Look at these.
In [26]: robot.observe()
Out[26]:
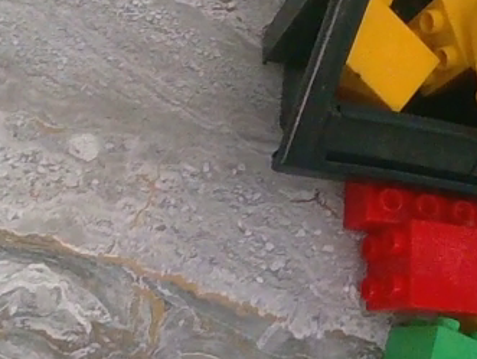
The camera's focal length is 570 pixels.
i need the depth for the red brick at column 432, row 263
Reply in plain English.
Depth: 19.8 centimeters.
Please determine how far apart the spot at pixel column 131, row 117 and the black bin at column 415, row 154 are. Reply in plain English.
I get 10.4 centimeters.
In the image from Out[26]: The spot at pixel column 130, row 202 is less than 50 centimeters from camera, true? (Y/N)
Y.
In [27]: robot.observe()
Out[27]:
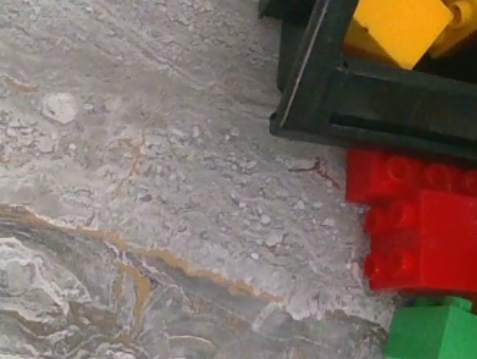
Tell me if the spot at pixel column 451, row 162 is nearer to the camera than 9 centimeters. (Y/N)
N.
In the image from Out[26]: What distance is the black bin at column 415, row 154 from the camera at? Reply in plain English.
The depth is 19.9 centimeters.
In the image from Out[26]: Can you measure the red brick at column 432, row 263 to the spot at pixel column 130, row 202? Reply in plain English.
Close to 11.0 centimeters.
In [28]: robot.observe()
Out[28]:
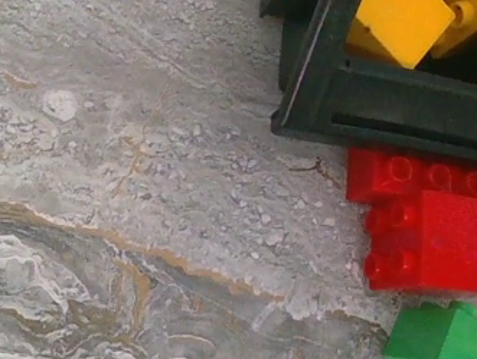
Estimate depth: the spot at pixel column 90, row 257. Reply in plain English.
Maybe 17.5 centimeters.
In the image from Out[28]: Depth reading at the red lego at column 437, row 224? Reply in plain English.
Close to 18.1 centimeters.
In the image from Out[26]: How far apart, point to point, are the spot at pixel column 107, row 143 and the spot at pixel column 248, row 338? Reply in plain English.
approx 8.7 centimeters
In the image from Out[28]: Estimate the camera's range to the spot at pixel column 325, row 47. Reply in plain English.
I'd estimate 15.6 centimeters.
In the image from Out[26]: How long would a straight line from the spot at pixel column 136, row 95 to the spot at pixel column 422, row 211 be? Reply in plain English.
That's roughly 11.6 centimeters.
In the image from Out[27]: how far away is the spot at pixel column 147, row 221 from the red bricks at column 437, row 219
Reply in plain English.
Roughly 9.4 centimeters in a straight line.
